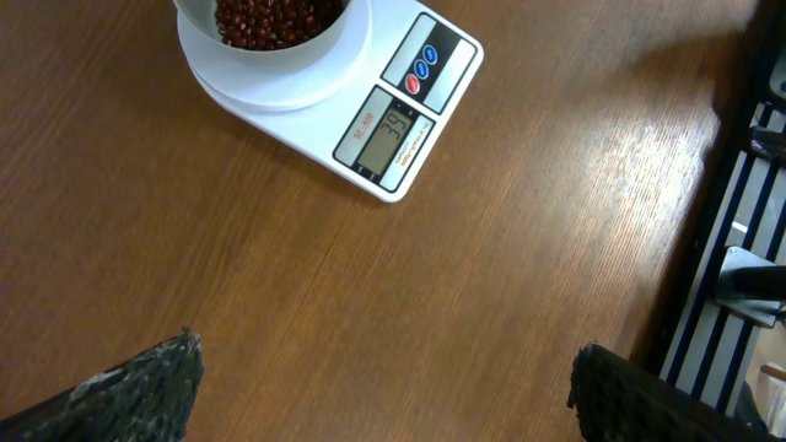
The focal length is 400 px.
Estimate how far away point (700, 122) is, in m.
0.342
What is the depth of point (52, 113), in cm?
31.5
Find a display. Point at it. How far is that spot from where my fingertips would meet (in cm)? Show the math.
Where the fingertips would meet: pixel (389, 362), depth ≈ 9.5 cm
Display: pixel (386, 140), depth ≈ 30.6 cm
Ahead = object depth - fingertip depth = 30.6 - 9.5 = 21.1 cm
Right of the fingertips ≈ -0.5 cm
Down from the fingertips ≈ -9.6 cm
Total distance = sqrt(ahead^2 + right^2 + down^2) = sqrt(21.1^2 + (-0.5)^2 + (-9.6)^2) = 23.2 cm
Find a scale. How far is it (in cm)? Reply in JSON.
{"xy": [356, 106], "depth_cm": 30.4}
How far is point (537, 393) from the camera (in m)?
0.302
